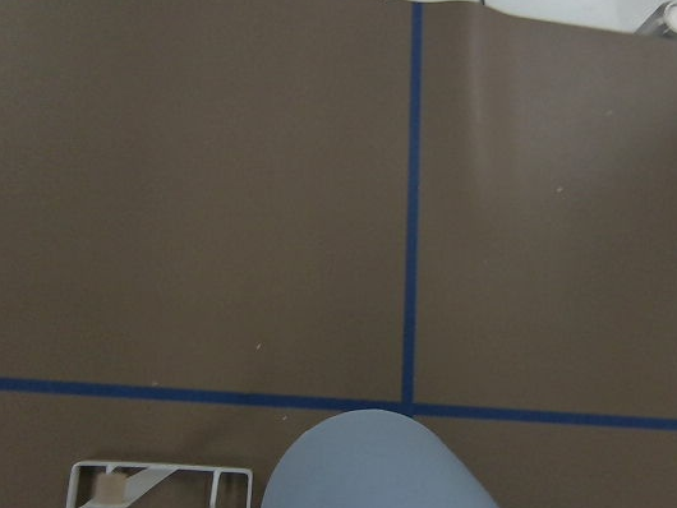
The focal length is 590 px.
Input: Compare the spot at <110, 386> with the spot at <132, 52>: which one is closer to the camera?
1) the spot at <110, 386> 2) the spot at <132, 52>
Output: 1)
Input: Find the distance between the spot at <185, 238> and the spot at <332, 127>.
1) 18 cm 2) 36 cm
Output: 1)
Input: I'm wondering how far the spot at <110, 386> is from the spot at <148, 442>.
1) 3 cm 2) 5 cm
Output: 2)
